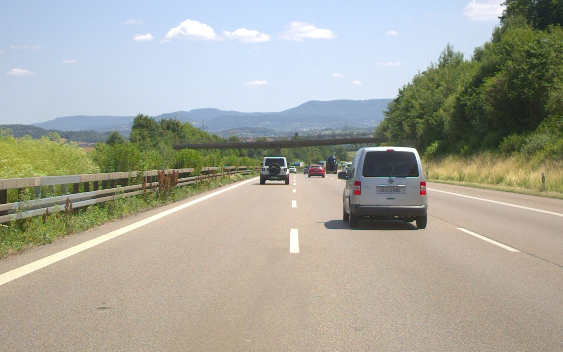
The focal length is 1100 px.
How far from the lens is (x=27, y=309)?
11.0 m

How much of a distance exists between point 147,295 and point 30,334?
111 inches

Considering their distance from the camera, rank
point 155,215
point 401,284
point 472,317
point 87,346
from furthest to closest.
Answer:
point 155,215 > point 401,284 > point 472,317 > point 87,346

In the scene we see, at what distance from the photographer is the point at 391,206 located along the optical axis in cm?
2274

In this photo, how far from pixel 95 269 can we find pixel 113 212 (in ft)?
37.6

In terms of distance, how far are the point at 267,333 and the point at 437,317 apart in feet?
6.41

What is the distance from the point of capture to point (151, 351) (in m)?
8.77

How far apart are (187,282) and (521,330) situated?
191 inches

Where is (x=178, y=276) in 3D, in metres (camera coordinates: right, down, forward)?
(-1.32, 1.28, 14.09)

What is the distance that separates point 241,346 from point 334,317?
72.6 inches

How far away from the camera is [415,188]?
894 inches

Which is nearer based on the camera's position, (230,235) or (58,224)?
(58,224)

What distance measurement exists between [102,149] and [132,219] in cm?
758

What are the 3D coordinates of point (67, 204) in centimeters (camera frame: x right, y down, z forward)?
(-405, 54, 2079)

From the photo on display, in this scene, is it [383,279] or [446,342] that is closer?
[446,342]

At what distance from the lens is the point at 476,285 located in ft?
44.2

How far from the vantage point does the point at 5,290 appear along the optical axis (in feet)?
41.2

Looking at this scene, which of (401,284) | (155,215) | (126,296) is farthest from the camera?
(155,215)

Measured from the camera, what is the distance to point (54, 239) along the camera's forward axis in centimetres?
1932

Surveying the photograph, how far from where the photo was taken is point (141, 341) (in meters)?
9.10

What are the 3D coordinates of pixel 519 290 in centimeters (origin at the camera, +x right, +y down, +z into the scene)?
(278, 133, 1287)

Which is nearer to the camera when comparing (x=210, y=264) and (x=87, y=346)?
(x=87, y=346)

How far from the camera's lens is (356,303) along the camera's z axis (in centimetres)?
1162
